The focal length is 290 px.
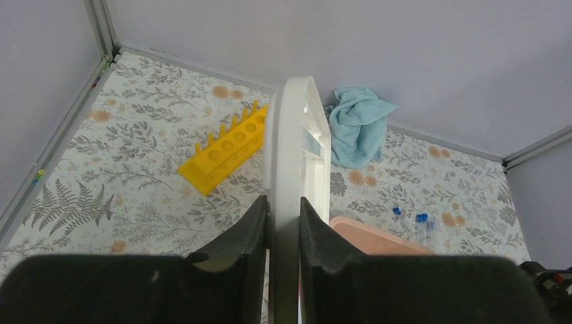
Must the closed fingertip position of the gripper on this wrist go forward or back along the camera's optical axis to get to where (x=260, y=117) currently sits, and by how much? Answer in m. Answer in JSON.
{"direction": "forward", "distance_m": 0.440}

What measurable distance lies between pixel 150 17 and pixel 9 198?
16.91 inches

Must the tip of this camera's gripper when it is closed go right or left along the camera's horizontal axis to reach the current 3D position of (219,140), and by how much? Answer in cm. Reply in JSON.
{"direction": "left", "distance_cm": 12.3}

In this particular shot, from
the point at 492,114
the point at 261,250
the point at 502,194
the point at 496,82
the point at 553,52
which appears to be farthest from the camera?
the point at 502,194

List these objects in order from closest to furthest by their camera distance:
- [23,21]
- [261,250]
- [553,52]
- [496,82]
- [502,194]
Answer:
1. [261,250]
2. [23,21]
3. [553,52]
4. [496,82]
5. [502,194]

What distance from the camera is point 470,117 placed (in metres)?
0.78

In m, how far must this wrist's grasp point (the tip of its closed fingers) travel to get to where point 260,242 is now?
0.05

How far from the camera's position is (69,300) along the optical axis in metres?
0.03

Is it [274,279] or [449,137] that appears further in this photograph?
[449,137]

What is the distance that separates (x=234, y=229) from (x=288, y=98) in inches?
2.24

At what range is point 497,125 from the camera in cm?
79.2

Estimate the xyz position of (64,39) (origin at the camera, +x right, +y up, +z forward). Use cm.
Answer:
(-41.8, 23.5, 53.7)

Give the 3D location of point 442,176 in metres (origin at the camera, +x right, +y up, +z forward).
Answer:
(0.423, -0.031, 0.789)

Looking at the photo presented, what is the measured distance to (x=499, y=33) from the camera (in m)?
0.57

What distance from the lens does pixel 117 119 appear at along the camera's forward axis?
59.0 cm

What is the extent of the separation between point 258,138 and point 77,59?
1.325 ft

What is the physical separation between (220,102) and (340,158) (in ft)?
1.02

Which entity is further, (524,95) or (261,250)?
(524,95)

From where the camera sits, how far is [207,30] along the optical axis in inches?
24.74

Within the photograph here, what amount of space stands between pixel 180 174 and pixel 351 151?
396mm

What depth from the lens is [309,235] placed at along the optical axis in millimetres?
93

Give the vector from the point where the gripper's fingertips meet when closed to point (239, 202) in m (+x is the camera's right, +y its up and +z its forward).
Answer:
(-0.095, -0.057, 0.436)

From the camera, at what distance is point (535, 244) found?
78.0 centimetres

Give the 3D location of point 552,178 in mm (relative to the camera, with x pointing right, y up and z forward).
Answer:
(735, -37, 797)

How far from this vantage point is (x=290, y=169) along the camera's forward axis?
11.3 cm

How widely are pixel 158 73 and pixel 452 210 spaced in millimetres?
802
